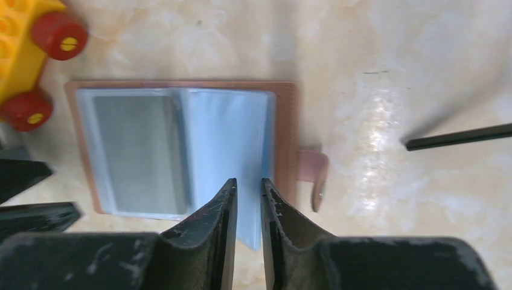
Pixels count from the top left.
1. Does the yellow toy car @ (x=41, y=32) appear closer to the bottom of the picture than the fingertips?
no
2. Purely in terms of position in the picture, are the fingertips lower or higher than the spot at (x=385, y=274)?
higher
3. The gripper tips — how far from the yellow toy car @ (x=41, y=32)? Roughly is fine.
15 cm
